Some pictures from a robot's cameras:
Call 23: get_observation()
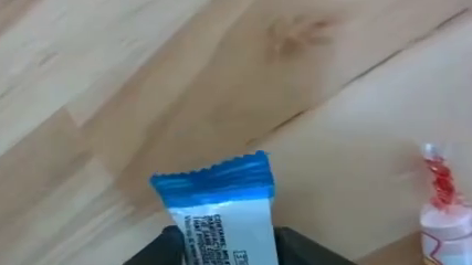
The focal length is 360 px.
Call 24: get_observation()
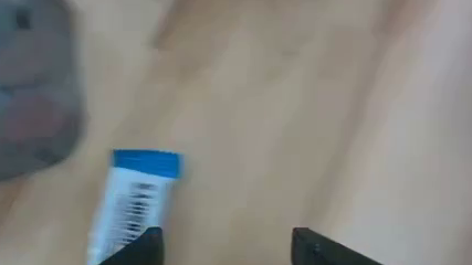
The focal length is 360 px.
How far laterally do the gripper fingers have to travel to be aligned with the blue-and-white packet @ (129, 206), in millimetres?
41mm left
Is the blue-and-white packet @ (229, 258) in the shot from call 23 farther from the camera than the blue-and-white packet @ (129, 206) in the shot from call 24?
Nope
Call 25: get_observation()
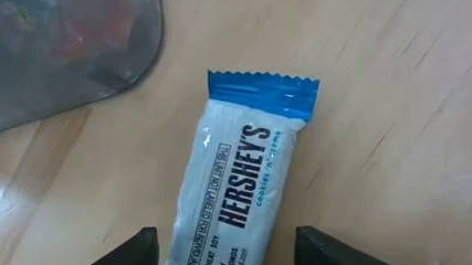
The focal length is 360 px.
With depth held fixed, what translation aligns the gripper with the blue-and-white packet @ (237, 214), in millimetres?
1mm right, 14mm up
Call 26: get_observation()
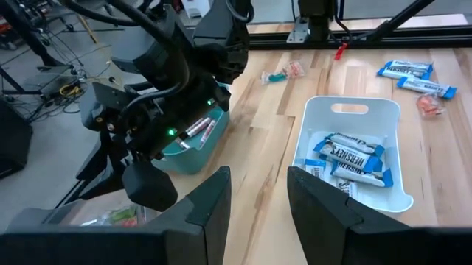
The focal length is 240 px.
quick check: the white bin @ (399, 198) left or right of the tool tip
Right
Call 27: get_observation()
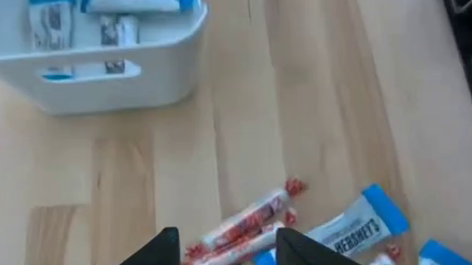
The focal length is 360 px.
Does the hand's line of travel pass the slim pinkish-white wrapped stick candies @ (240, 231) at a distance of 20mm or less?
Nope
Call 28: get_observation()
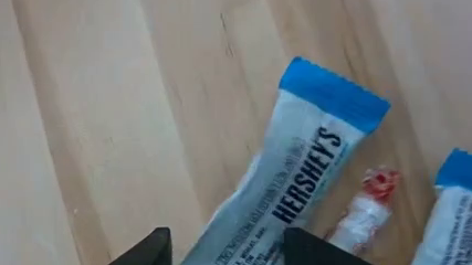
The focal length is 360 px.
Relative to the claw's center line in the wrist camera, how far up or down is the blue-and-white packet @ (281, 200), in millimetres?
13mm up
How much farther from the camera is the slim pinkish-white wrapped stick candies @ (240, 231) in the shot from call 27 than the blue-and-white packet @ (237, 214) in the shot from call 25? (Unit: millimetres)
129mm
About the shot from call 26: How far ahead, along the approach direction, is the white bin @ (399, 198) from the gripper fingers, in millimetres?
153mm
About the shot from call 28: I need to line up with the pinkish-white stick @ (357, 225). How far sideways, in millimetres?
40mm right
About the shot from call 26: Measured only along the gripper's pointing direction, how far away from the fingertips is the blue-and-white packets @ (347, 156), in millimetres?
247mm
